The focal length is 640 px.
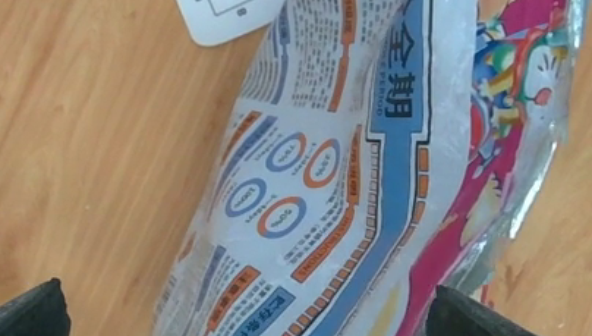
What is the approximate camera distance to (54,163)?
47.3 centimetres

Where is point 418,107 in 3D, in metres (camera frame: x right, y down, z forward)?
(0.039, -0.019, 0.211)

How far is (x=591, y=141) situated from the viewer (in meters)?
0.448

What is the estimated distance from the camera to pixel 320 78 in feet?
1.028

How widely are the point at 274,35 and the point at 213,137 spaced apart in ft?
0.424

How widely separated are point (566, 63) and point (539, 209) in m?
0.292

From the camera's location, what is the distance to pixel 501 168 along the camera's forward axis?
18.0 centimetres

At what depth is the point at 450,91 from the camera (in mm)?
201

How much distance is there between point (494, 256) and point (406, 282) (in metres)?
0.027

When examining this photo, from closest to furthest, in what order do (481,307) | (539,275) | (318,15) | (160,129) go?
(481,307) → (318,15) → (539,275) → (160,129)

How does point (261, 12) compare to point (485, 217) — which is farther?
point (261, 12)

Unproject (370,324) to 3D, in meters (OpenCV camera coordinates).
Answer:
(0.022, 0.047, 0.189)

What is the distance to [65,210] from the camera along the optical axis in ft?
1.536

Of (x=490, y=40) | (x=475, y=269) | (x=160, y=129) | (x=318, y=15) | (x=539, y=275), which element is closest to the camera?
(x=475, y=269)

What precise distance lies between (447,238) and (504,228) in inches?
0.66

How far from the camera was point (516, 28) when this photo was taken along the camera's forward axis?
0.186 meters

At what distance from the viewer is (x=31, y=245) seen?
467 millimetres

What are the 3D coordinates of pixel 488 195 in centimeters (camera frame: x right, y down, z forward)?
(5.2, 0.8, 17.7)

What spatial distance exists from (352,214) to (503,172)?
0.252 ft

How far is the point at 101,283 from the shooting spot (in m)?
0.459

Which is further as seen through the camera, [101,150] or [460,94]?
[101,150]

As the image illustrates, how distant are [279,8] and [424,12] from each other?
11.08 inches

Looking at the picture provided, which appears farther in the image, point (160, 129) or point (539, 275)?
point (160, 129)
